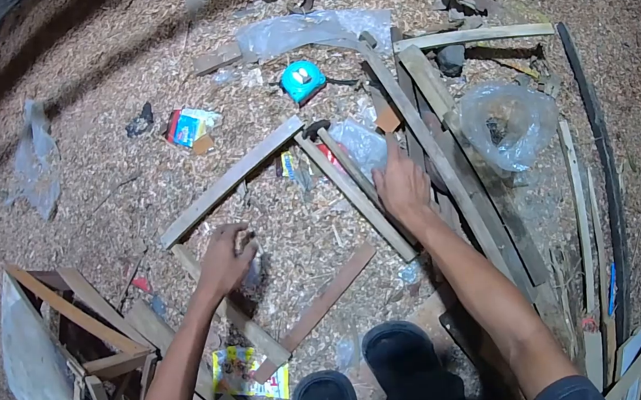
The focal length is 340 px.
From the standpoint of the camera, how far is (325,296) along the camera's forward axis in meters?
0.589

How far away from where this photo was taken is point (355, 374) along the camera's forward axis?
1.837ft

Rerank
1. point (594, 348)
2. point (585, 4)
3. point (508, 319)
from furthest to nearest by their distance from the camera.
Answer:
point (585, 4) → point (594, 348) → point (508, 319)

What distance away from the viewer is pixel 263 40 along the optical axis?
66.0 centimetres

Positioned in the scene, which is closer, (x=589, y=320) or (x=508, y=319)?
(x=508, y=319)

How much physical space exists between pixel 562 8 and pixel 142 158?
1.103m

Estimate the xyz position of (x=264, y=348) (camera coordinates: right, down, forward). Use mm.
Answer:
(-104, 262, 549)

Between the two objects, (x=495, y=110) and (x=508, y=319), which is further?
(x=495, y=110)

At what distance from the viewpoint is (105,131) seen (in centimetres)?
64.9

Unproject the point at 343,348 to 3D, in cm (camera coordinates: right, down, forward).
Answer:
(3.6, 27.3, 57.1)

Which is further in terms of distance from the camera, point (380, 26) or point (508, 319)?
point (380, 26)

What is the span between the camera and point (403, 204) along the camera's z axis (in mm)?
481

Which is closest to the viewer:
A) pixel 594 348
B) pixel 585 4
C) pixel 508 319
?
pixel 508 319

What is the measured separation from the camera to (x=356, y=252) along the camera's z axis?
0.597 metres

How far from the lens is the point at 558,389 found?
0.691ft

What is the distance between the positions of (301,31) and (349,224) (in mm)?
415

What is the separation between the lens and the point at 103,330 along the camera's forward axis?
492mm

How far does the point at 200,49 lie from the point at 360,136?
420mm

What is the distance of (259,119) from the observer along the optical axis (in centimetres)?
63.9

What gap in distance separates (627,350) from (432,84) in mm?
752

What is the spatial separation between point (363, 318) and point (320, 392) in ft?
0.526

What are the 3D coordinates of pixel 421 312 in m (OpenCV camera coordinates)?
(0.179, 0.206, 0.566)

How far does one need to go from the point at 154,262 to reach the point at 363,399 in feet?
1.584
